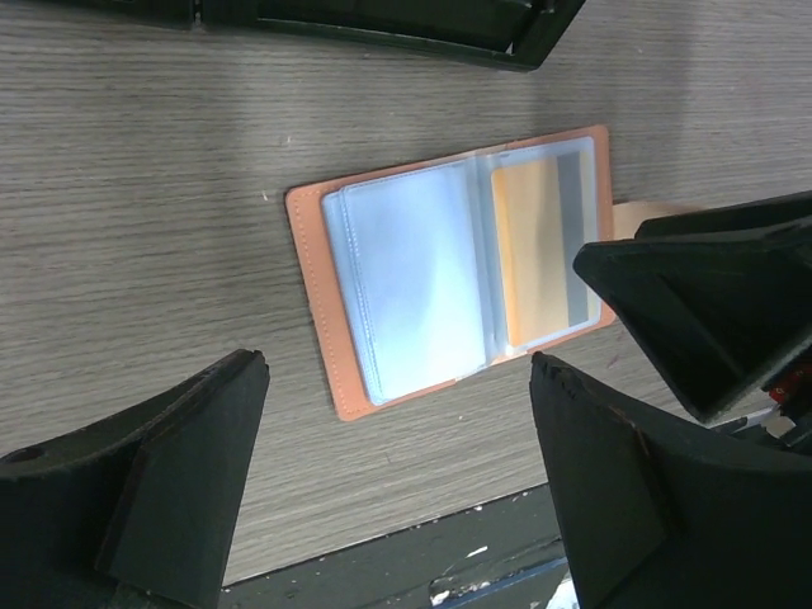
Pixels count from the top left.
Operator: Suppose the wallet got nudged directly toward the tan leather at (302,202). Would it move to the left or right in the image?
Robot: left
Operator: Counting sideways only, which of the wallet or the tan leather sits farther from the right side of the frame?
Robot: the tan leather
